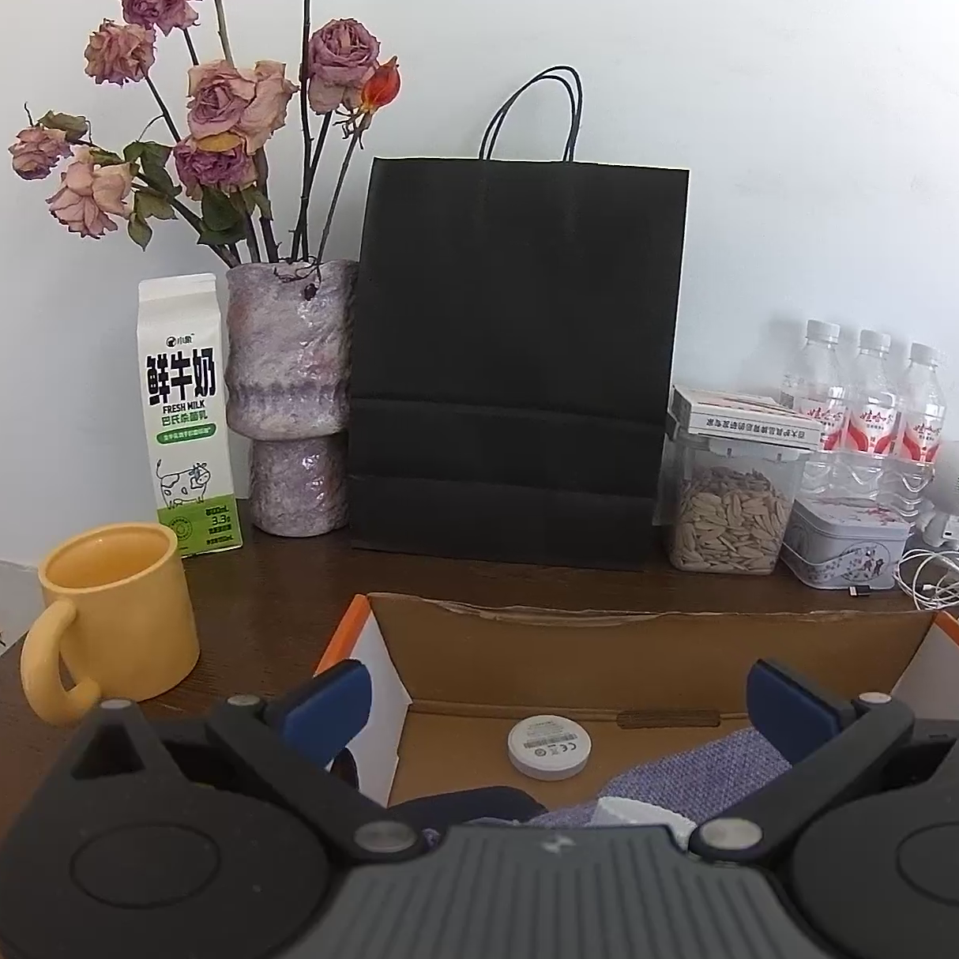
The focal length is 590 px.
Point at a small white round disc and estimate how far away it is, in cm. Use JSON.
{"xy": [547, 746], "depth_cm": 27.4}
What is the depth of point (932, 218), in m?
0.485
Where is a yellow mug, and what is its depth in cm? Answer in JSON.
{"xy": [117, 616], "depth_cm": 24.4}
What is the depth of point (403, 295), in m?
0.426
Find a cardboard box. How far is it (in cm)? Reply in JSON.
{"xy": [642, 648], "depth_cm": 29.2}
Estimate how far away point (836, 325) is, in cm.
53.2
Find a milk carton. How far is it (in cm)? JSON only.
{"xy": [186, 419], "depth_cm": 39.8}
